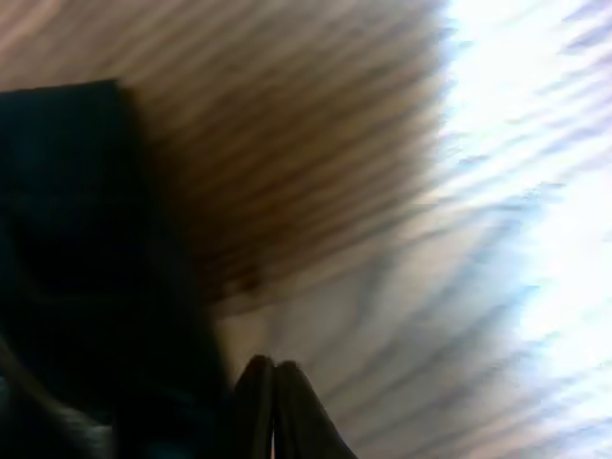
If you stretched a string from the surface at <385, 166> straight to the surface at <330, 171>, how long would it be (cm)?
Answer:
I'd say 1.2 centimeters.
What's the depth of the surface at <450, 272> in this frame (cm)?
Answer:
About 10.2 centimeters from the camera.
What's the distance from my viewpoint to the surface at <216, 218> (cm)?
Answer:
That's 10.5 centimeters.
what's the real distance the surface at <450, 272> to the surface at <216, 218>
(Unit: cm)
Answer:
Roughly 5.9 centimeters in a straight line.
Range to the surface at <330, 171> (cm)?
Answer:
The depth is 9.7 centimeters.
